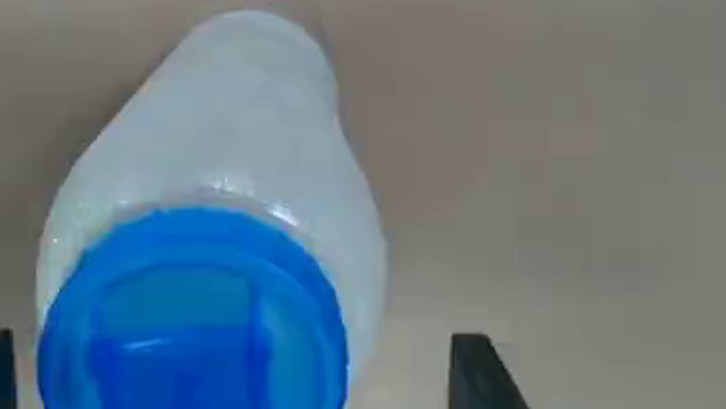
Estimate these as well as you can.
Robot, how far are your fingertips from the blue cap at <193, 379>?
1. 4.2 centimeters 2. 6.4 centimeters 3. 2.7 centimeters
3. 2.7 centimeters
